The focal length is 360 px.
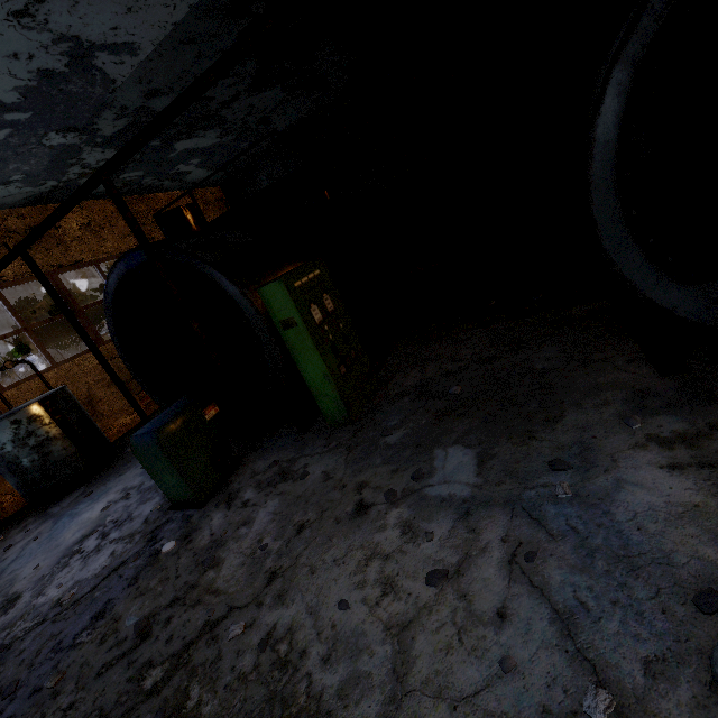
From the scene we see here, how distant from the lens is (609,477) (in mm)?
3006

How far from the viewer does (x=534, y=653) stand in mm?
2176

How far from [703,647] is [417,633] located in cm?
161

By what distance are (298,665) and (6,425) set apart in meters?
8.66

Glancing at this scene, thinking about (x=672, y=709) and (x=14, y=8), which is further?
(x=14, y=8)

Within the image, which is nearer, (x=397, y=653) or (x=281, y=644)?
(x=397, y=653)

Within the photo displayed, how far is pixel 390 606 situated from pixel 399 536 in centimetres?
63

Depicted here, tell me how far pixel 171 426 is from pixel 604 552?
17.0 ft

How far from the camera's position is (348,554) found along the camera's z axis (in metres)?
3.42

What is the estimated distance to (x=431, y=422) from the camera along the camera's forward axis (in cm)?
480

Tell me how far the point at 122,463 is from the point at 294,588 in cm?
731

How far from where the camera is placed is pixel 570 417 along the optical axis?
3.81 m

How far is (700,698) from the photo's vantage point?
176cm

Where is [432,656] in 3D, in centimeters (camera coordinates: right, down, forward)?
(49, 198, 238)

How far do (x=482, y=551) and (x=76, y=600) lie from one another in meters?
5.08

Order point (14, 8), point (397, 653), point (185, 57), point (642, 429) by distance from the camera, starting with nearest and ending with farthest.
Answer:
point (397, 653)
point (642, 429)
point (14, 8)
point (185, 57)

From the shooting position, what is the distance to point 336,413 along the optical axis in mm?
5648

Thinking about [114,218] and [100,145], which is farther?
[114,218]

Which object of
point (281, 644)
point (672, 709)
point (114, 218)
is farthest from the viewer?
point (114, 218)

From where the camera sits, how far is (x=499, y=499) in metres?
3.26

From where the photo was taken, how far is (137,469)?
7.84 metres

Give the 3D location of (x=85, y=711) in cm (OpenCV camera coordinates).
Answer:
(-235, 303, 309)

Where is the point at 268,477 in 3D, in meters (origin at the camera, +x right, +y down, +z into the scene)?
(-1.33, 1.74, 5.27)
